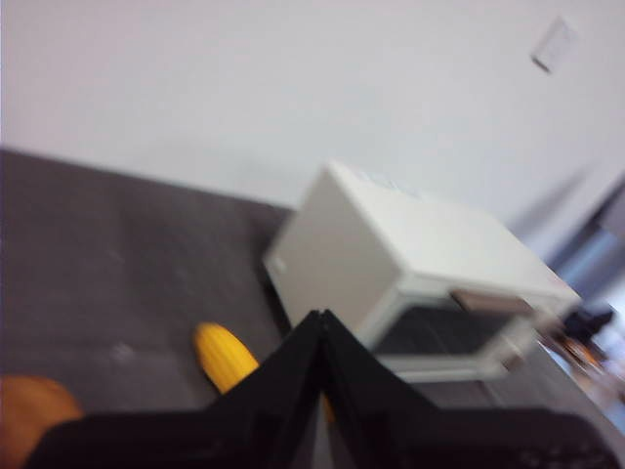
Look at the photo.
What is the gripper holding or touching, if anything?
The gripper does not appear to be holding anything, though its dark fingers partly block the view of a yellow object.
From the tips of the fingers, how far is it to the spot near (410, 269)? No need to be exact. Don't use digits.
Thirty-one centimetres
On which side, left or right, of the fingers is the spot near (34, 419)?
Left
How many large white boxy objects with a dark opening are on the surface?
There is one large white boxy object with a dark opening.
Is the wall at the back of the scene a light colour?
Yes, the wall at the back is a light, whitish colour.
